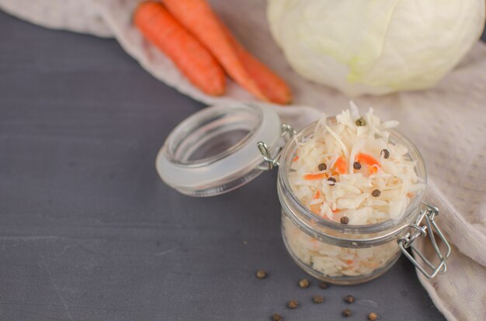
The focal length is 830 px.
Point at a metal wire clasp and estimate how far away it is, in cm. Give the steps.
Location: (423, 232)
Opposite edges: (424, 203), (430, 277)
Apparent size = √((430 − 424)² + (277 − 203)²) = 74 px
Real size ≈ 4.0 cm
Depth = focal length × real size / apparent size = 830 × 4.0 / 74 = 44.9 cm
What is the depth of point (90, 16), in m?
0.62
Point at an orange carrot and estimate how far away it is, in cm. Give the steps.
Location: (261, 73)
Opposite edges: (220, 21), (288, 103)
Apparent size = √((288 − 220)² + (103 − 21)²) = 107 px
Real size ≈ 7.4 cm
Depth = focal length × real size / apparent size = 830 × 7.4 / 107 = 57.4 cm
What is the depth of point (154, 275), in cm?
47.9
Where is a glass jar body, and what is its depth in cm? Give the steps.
Location: (339, 239)
Opposite edges: (282, 211), (400, 248)
Apparent size = √((400 − 282)² + (248 − 211)²) = 124 px
Real size ≈ 6.7 cm
Depth = focal length × real size / apparent size = 830 × 6.7 / 124 = 44.8 cm
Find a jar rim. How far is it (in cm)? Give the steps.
Location: (352, 227)
Opposite edges: (279, 176), (424, 196)
Apparent size = √((424 − 279)² + (196 − 176)²) = 146 px
Real size ≈ 7.7 cm
Depth = focal length × real size / apparent size = 830 × 7.7 / 146 = 43.8 cm
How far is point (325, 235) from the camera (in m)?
0.43
